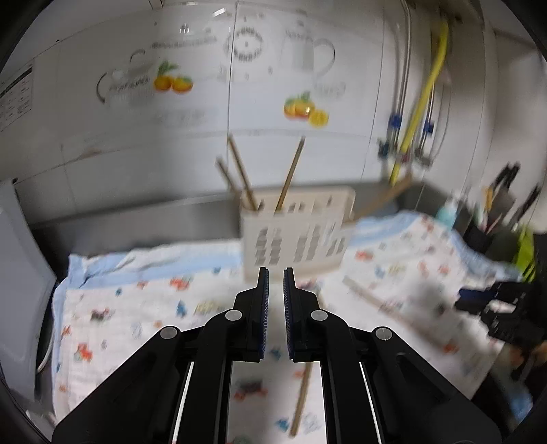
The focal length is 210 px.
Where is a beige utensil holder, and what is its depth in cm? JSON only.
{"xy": [306, 236], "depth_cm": 31.3}
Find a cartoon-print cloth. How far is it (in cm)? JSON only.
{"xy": [401, 275], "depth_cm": 38.1}
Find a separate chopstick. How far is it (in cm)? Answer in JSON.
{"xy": [303, 139], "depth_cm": 36.9}
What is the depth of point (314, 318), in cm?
7.5
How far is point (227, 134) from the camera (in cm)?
33.6
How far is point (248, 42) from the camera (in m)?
0.252
